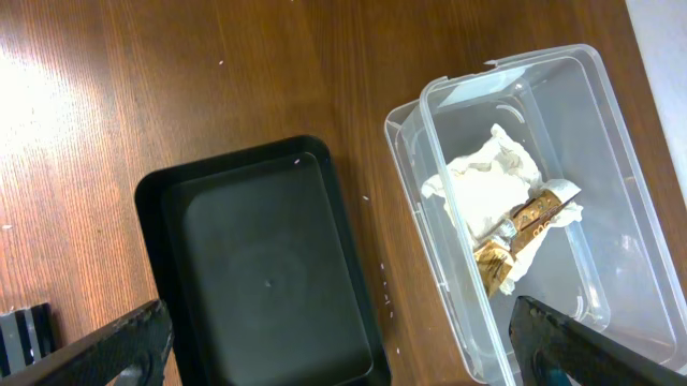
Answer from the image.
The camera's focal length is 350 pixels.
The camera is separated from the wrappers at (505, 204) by 37.4 cm.
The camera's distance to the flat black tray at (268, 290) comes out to 36.4 cm.
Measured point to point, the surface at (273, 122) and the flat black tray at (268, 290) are 18.0 cm apart.
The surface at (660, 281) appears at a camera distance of 32.7 cm.
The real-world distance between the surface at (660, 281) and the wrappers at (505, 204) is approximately 15.3 cm.
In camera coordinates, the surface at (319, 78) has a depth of 39.4 cm.
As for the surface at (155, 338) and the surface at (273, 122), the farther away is the surface at (273, 122).
